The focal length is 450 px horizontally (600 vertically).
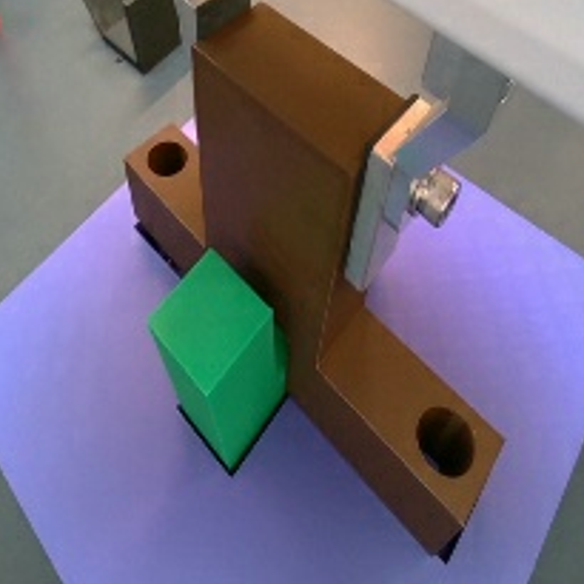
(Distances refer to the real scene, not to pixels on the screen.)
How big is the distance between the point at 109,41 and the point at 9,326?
0.822 ft

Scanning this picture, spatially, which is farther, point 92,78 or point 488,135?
point 92,78

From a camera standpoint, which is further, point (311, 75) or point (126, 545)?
point (126, 545)

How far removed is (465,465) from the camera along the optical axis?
166 mm

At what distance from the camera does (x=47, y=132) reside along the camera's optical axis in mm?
340

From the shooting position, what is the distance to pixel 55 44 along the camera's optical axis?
1.273 ft

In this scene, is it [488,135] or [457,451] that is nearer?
[457,451]

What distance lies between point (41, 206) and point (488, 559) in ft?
1.024

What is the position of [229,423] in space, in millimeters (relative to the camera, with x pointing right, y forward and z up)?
(-22, 153, -34)

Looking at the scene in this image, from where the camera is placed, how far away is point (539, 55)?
0.062 m

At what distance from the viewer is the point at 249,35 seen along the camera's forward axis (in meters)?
0.141

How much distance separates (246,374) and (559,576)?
170mm

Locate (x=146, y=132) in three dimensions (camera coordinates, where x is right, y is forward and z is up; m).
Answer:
(-0.113, 0.337, 0.093)

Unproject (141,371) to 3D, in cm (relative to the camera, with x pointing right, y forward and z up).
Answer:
(-6.8, 19.6, -2.7)

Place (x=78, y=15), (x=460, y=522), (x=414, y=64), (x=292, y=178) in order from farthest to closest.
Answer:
(x=78, y=15)
(x=414, y=64)
(x=460, y=522)
(x=292, y=178)

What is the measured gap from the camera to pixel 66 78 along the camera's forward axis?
0.367m

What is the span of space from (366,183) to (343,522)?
0.102m

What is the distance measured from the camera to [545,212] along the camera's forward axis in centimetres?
30.1

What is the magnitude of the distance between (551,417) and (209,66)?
0.548 ft

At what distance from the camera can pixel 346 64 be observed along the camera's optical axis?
137 millimetres

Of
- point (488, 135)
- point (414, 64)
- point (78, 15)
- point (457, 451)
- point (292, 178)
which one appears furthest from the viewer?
point (78, 15)

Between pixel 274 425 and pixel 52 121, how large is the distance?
0.937ft

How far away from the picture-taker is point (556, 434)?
0.185 metres
